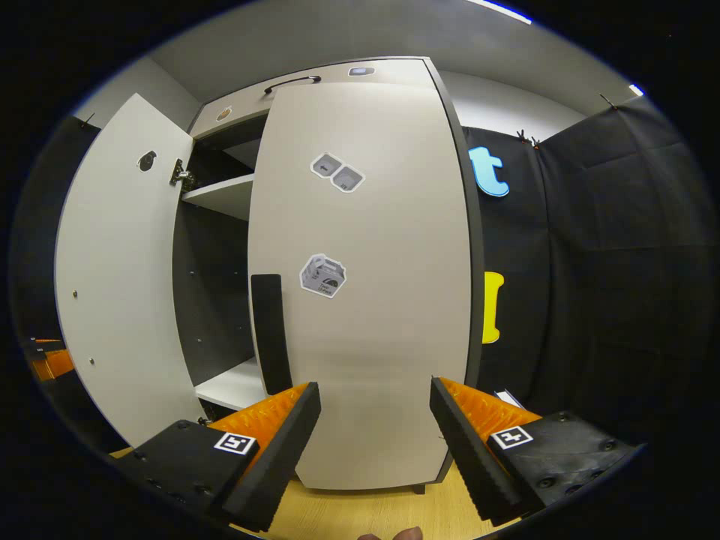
Prompt: What's the camera's distance to the spot at [289, 334]? Tell me briefly.
Response: Close to 0.256 metres.

Prompt: What's the camera's distance to the spot at [232, 220]? Tell me briefly.
Response: Close to 0.549 metres.

Prompt: What's the camera's distance to the spot at [463, 325]? Tell me briefly.
Response: Close to 0.244 metres.

